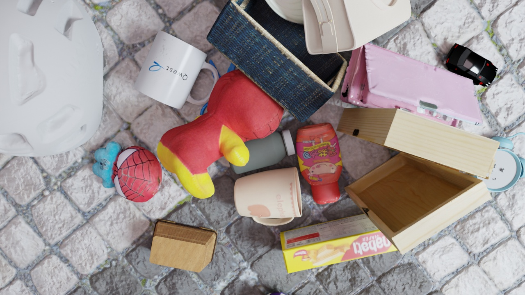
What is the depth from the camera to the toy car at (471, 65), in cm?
62.4
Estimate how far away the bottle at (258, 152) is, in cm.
62.9
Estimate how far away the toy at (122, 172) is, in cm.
63.5
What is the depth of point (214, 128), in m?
0.523
